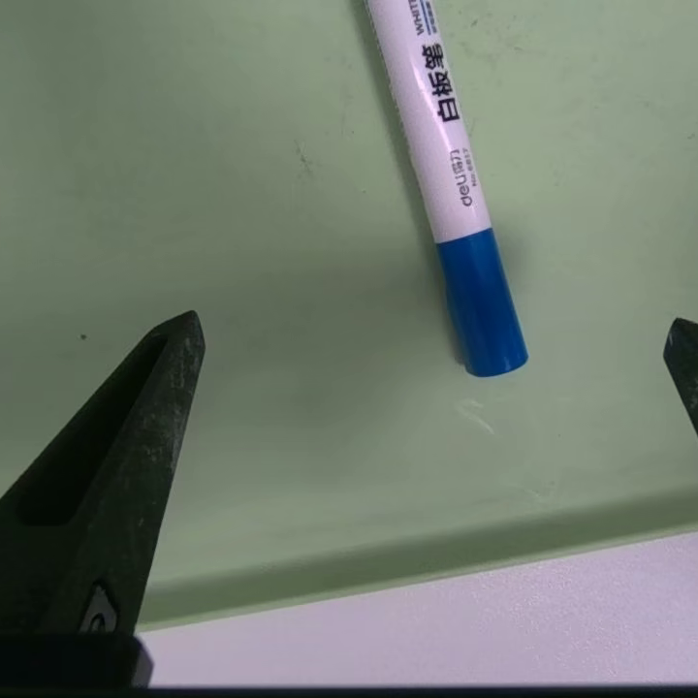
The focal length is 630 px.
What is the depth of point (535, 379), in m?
0.19
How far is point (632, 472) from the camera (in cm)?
19.3
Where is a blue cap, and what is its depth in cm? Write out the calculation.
Location: (479, 305)
Opposite edges: (460, 239), (499, 374)
Span in the image = √((499 - 460)² + (374 - 239)²) = 141 px
True span ≈ 3.8 cm
Depth = focal length · true span / span in the image = 630 · 3.8 / 141 = 17.0 cm
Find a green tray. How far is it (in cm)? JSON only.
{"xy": [56, 195], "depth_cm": 16.9}
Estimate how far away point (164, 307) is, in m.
0.18
